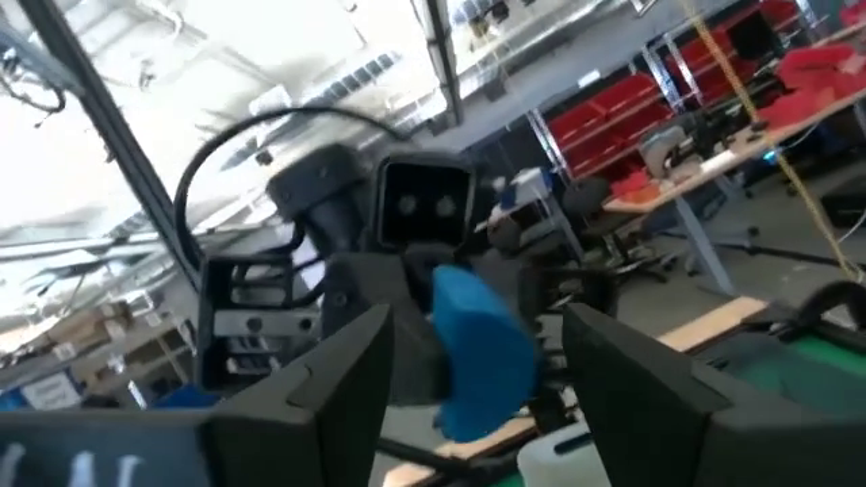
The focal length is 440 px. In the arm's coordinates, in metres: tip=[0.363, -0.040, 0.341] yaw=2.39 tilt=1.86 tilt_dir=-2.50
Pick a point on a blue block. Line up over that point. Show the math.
Blue block: pixel (476, 344)
Going straight down, the gripper lands at: (480, 325)
Offset right in the picture ~ -0.003 m
Offset up in the picture ~ 0.000 m
Picture right, in the arm's axes = (cos(yaw), sin(yaw)) = (cos(2.39), sin(2.39)) = (-0.731, 0.683)
Picture up, in the arm's axes = (-sin(yaw), cos(yaw)) = (-0.683, -0.731)
Move = offset right * picture right + offset up * picture up = -0.003 * (-0.731, 0.683) + 0.000 * (-0.683, -0.731) = (0.002, -0.002) m
Goal = tip + move = (0.363, -0.040) + (0.002, -0.002) = (0.365, -0.042) m
Distance to move = sqrt(0.002**2 + (-0.002)**2) = 0.003 m
Already lined up (within 0.02 m)? 0.003 < 0.02, so yes
